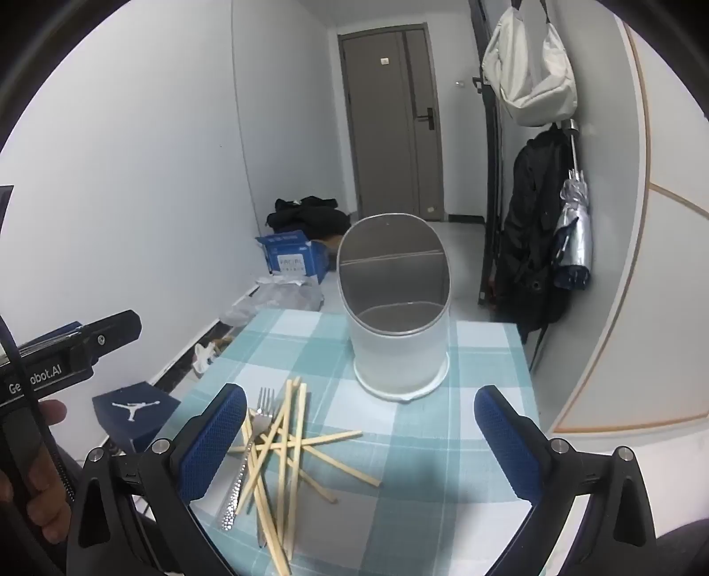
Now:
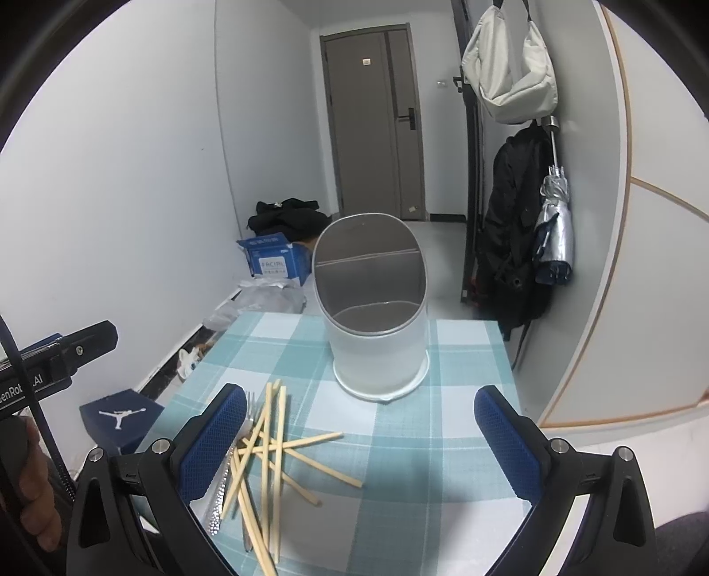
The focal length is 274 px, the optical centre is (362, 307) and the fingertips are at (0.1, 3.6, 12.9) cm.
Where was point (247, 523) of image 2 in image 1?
[262, 518]
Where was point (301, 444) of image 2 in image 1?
[320, 441]
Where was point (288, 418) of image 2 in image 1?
[307, 415]
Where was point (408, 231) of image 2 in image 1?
[432, 233]
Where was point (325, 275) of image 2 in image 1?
[349, 274]
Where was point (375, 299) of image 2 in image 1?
[399, 299]
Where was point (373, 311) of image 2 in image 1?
[397, 311]
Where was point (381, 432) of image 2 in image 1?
[400, 431]
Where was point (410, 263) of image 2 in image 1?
[434, 264]
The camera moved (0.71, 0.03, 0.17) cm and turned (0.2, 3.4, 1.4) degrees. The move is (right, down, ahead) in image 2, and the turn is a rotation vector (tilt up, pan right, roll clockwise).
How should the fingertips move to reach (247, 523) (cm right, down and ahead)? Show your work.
Match in image 1: (262, 518)
Lens distortion: too large to triangulate
Estimated depth ≈ 16.7 cm
Right of the camera ≈ -10.1 cm
Down from the camera ≈ 18.8 cm
From the fingertips = (right, down, depth) − fingertips = (-10.1, 18.8, 16.7) − (0.1, 3.6, 12.9) = (-10.2, 15.2, 3.8) cm
Between the fingers? no
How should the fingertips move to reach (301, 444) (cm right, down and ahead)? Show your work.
Match in image 1: (320, 441)
Lens distortion: too large to triangulate
Estimated depth ≈ 24.2 cm
Right of the camera ≈ -6.0 cm
Down from the camera ≈ 13.5 cm
From the fingertips = (right, down, depth) − fingertips = (-6.0, 13.5, 24.2) − (0.1, 3.6, 12.9) = (-6.1, 9.9, 11.3) cm
Between the fingers? no
